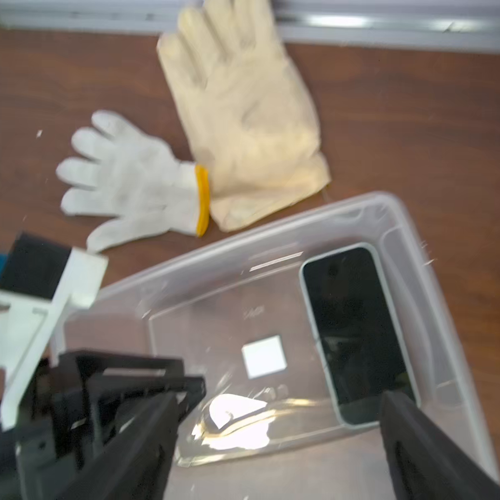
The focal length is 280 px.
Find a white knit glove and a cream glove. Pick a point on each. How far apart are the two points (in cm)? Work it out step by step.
White knit glove: pixel (127, 181), depth ≈ 33.5 cm
Cream glove: pixel (245, 112), depth ≈ 29.6 cm
Gap in the image plane ≈ 15.5 cm
Depth gap = 33.5 - 29.6 = 3.9 cm
Total distance = sqrt(gap in the image plane^2 + depth gap^2) = sqrt(15.5^2 + 3.9^2) = 16.0 cm
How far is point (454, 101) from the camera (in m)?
0.271
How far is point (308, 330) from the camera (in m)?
0.277
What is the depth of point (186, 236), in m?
0.316
